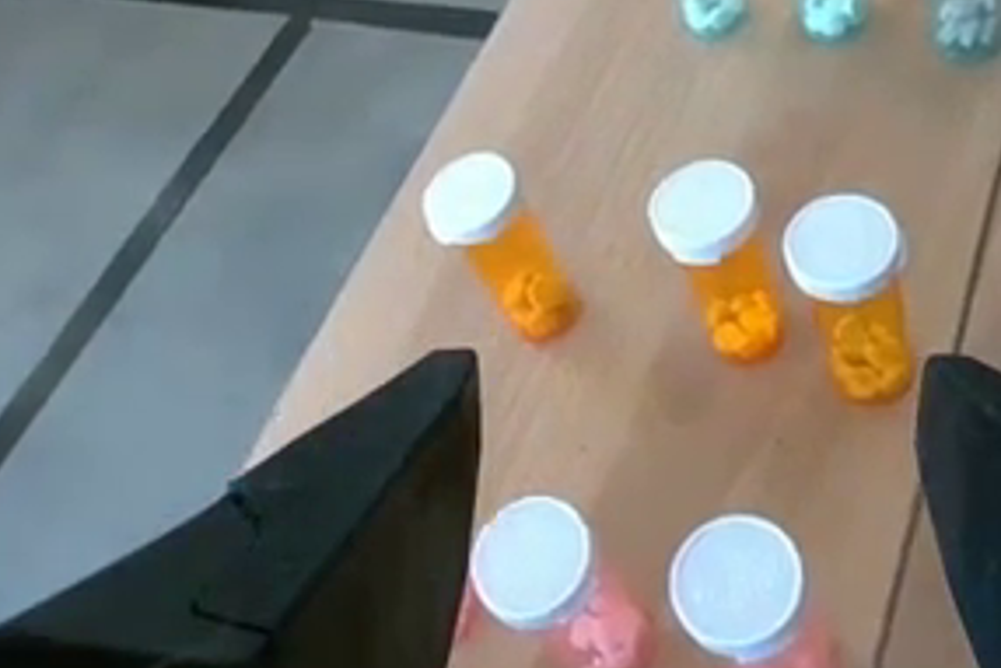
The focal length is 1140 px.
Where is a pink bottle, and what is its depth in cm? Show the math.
Location: (551, 592)
Opposite edges: (518, 629), (605, 571)
Apparent span = √((605 - 518)² + (629 - 571)²) = 105 px
True span ≈ 2.1 cm
Distance = focal length × true span / apparent span = 1140 × 2.1 / 105 = 22.8 cm
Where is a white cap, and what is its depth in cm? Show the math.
Location: (838, 243)
Opposite edges: (785, 250), (901, 250)
Apparent span = 901 - 785 = 116 px
True span ≈ 2.6 cm
Distance = focal length × true span / apparent span = 1140 × 2.6 / 116 = 25.6 cm
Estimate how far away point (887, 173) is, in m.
0.345
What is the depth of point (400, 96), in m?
2.028
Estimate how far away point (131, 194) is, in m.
2.084
